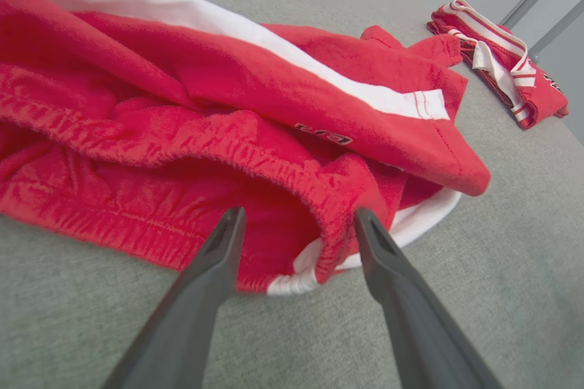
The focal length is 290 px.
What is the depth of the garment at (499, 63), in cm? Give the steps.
Actual size ≈ 5.9 cm
Endpoints: (483, 79), (523, 42)
Apparent size = √((523 − 483)² + (79 − 42)²) = 54 px
Depth = focal length × actual size / apparent size = 290 × 5.9 / 54 = 31.7 cm
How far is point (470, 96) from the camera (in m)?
0.293
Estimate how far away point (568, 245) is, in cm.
23.5
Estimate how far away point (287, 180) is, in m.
0.097
